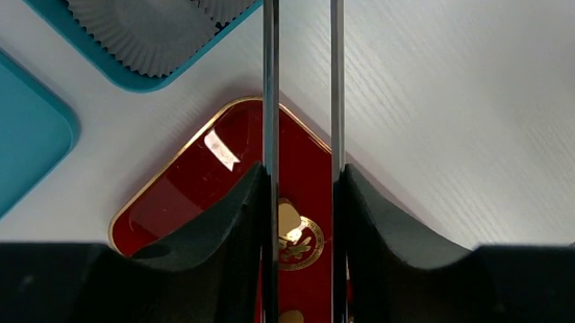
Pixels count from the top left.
(1) The teal lid is to the right of the end effector, true?
Solution: No.
(2) What is the depth gap between the gripper fingertips and the teal lid, along the approach direction only (meters)?
Solution: 0.091 meters.
